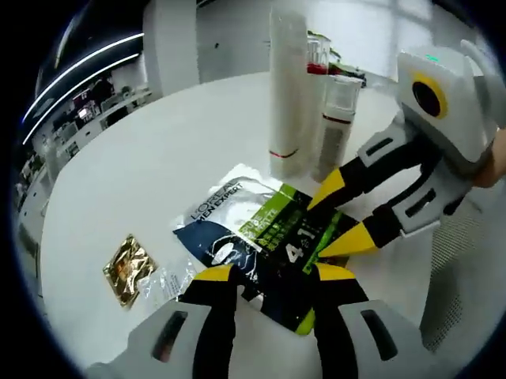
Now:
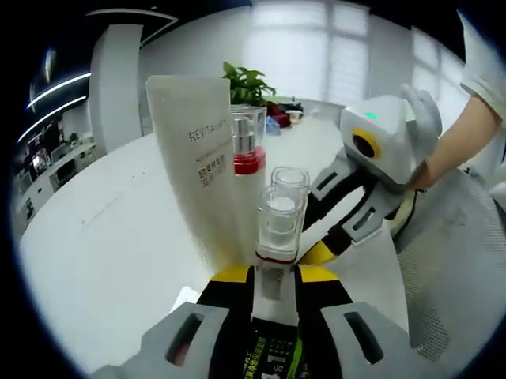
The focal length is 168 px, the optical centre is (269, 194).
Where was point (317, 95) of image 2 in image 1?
[380, 70]
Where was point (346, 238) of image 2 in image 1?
moved
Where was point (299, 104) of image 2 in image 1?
[362, 75]
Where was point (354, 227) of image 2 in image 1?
moved
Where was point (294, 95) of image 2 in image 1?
[358, 65]
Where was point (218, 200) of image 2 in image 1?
[295, 71]
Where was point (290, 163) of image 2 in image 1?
hidden
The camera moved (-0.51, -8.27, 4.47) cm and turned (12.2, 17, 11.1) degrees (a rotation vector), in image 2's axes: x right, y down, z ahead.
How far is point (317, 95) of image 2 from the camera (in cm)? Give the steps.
Same point in image 1: (380, 70)
Lens distortion: too large to triangulate
Depth ≈ 181.1 cm
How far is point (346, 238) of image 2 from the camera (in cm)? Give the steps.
Same point in image 1: it moved, so can't triangulate
Depth ≈ 13.6 cm
